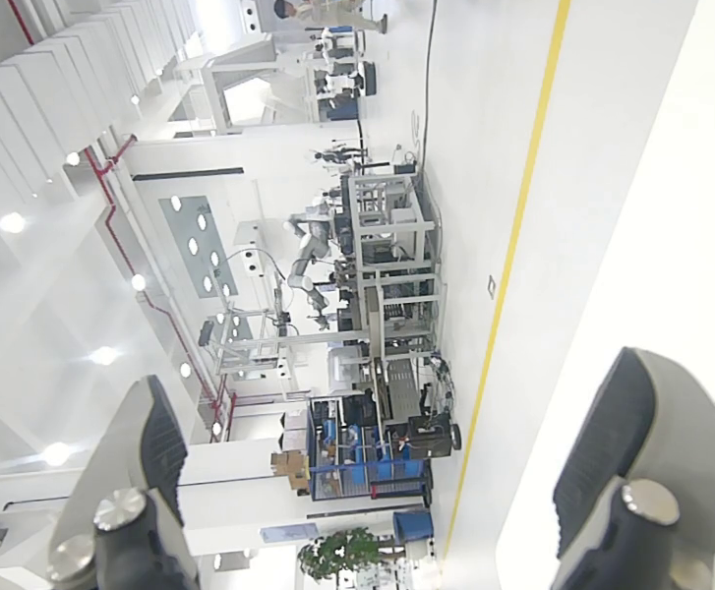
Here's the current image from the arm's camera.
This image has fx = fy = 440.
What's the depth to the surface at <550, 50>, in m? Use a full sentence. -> The surface at <550, 50> sits 1.91 m from the camera.
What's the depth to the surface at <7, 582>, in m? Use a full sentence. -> The surface at <7, 582> sits 4.95 m from the camera.
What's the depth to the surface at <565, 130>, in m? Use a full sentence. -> The surface at <565, 130> sits 1.82 m from the camera.
